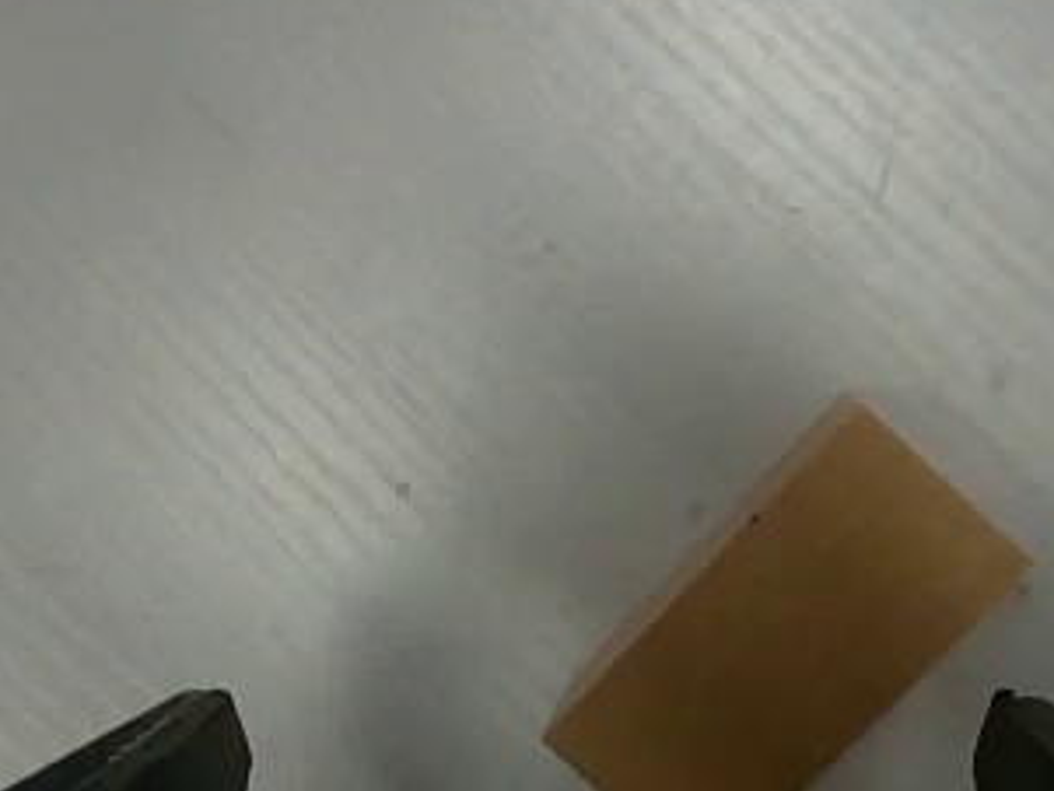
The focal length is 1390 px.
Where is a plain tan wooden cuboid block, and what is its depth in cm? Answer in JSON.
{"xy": [796, 628], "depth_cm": 15.4}
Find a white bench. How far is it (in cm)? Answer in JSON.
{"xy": [19, 120], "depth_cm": 18.1}
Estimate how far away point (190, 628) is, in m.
0.188
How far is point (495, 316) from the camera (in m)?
0.177
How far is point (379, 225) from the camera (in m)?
0.177
